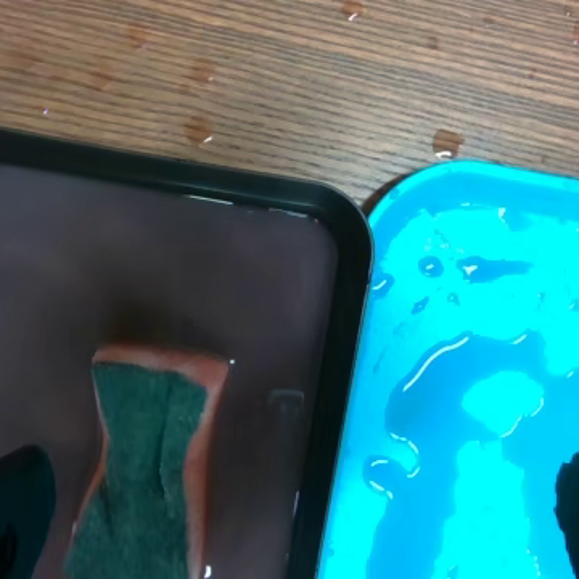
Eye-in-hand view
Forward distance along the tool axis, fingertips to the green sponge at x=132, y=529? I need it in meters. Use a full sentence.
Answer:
To be level with the green sponge at x=132, y=529, the gripper must still advance 0.070 meters.
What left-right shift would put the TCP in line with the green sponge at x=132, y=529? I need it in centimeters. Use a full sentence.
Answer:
Laterally, the green sponge at x=132, y=529 lies away from the gripper tips by 6.7 centimeters to the left.
